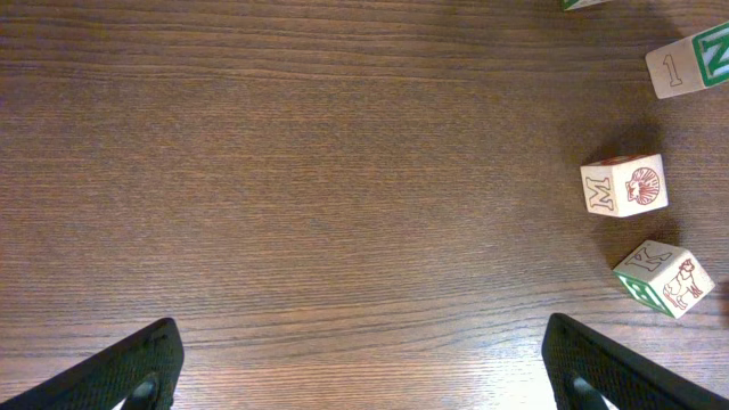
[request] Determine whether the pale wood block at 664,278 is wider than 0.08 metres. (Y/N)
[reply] N
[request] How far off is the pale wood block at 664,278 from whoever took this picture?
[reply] Approx. 0.211 metres
